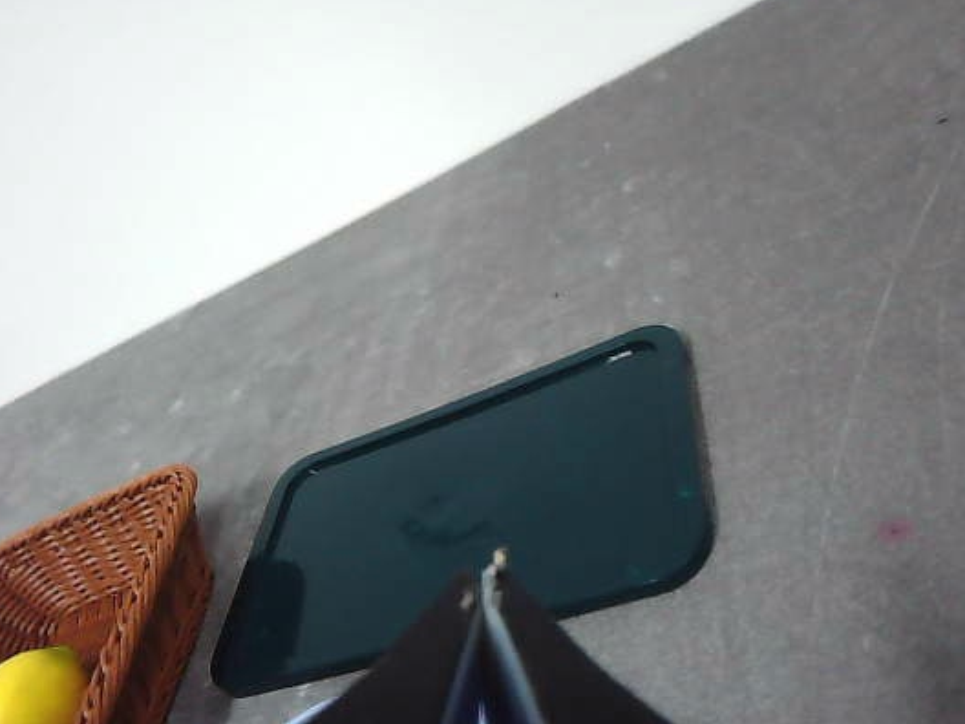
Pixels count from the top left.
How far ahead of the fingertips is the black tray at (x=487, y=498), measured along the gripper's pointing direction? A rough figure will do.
27 cm
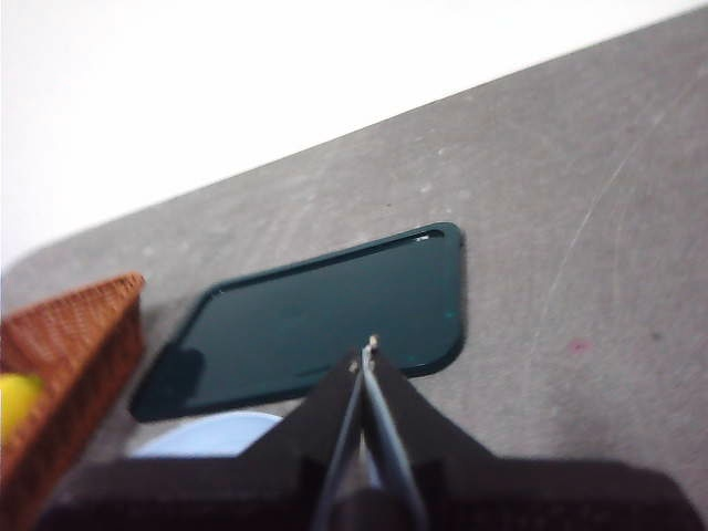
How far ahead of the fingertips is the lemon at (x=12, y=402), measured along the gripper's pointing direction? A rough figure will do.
20 cm
